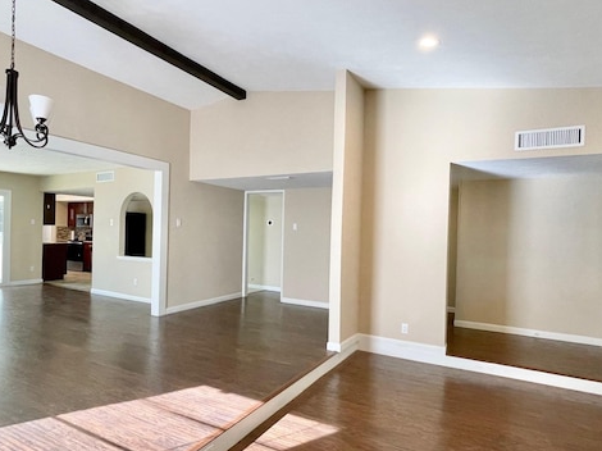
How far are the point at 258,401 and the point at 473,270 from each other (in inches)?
161

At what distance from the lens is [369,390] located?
3.61 meters

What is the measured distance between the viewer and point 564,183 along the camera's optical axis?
522cm

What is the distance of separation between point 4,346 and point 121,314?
6.08 feet

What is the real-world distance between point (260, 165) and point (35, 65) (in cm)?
291

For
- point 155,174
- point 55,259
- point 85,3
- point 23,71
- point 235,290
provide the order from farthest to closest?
1. point 55,259
2. point 235,290
3. point 155,174
4. point 23,71
5. point 85,3

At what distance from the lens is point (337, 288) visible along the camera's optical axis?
4347mm

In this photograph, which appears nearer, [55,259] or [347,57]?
[347,57]

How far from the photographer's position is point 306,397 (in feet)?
11.1

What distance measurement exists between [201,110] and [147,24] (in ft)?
8.26

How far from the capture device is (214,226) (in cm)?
683

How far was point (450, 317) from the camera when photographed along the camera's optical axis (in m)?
6.32

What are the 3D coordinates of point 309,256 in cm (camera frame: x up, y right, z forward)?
(-58, 14, 703)

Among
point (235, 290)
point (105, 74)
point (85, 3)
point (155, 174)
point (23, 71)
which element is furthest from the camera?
point (235, 290)

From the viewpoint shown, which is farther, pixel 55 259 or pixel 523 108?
pixel 55 259

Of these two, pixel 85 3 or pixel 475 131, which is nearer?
pixel 85 3

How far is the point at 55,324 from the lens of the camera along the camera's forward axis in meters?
5.07

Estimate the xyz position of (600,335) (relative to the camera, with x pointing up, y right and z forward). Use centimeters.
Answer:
(-140, 378, 503)

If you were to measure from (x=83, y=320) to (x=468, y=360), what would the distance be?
513 cm

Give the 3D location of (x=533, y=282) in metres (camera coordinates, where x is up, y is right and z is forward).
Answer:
(-0.79, 3.16, 5.38)

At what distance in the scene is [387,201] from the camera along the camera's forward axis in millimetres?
4772

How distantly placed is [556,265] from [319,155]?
3462 mm

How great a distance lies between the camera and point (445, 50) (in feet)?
11.4
